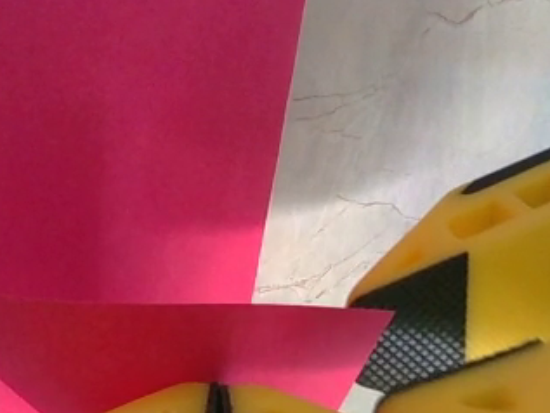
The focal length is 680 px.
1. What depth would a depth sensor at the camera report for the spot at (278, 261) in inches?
6.0 inches.
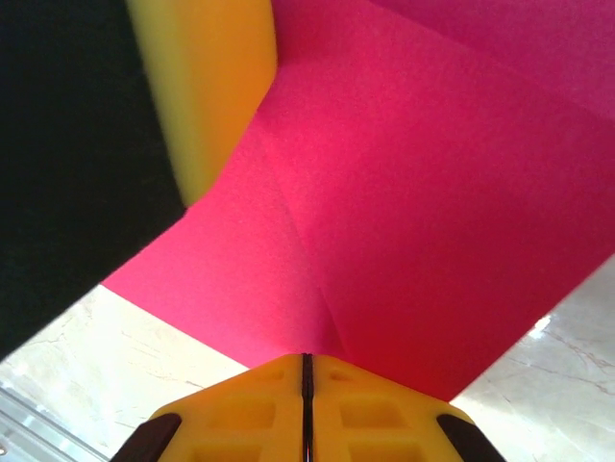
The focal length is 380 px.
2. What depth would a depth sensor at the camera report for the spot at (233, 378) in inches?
3.0 inches.
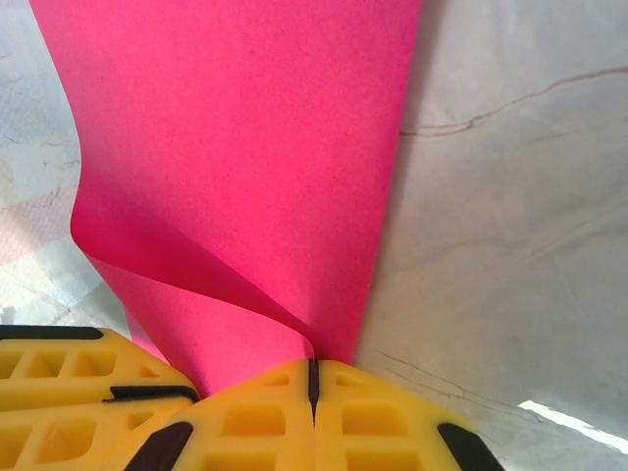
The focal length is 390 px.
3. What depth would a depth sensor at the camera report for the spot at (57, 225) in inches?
5.8 inches.
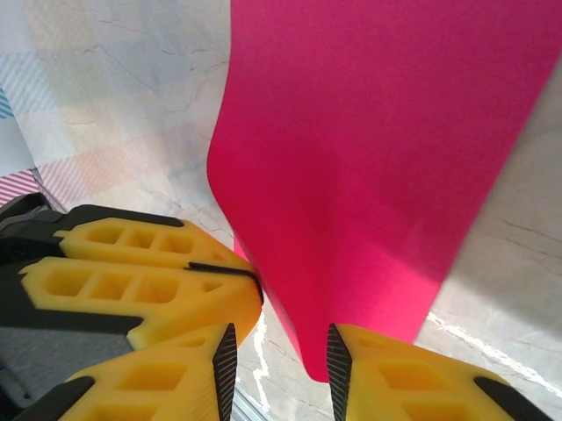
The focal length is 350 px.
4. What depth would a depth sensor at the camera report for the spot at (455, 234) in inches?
3.6 inches.
